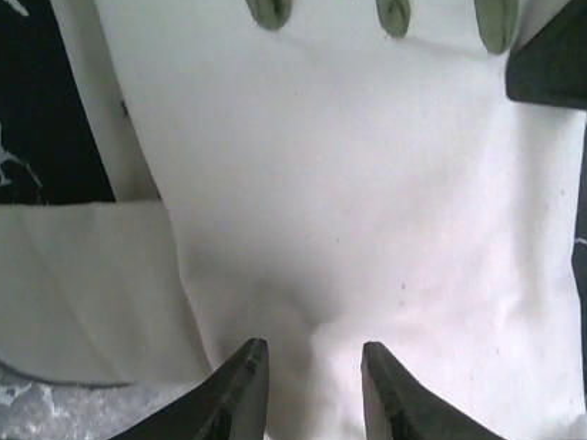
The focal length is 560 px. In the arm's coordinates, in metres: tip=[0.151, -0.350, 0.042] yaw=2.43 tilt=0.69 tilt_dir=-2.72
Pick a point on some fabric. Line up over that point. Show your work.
Fabric: at (358, 188)
Spot straight below the gripper: (295, 332)
Gap right in the picture ≈ 0.019 m
Gap up in the picture ≈ 0.041 m
Picture right, in the arm's axes = (cos(yaw), sin(yaw)) = (cos(2.43), sin(2.43)) = (-0.757, 0.653)
Picture up, in the arm's axes = (-sin(yaw), cos(yaw)) = (-0.653, -0.757)
Move = gap right × picture right + gap up × picture up = 0.019 × (-0.757, 0.653) + 0.041 × (-0.653, -0.757) = (-0.041, -0.019) m
Goal = tip + move = (0.151, -0.350) + (-0.041, -0.019) = (0.110, -0.369) m
Length of the move = √((-0.041)² + (-0.019)²) = 0.045 m
Lined up before the move (within 0.02 m)? 0.045 ≥ 0.02, so no
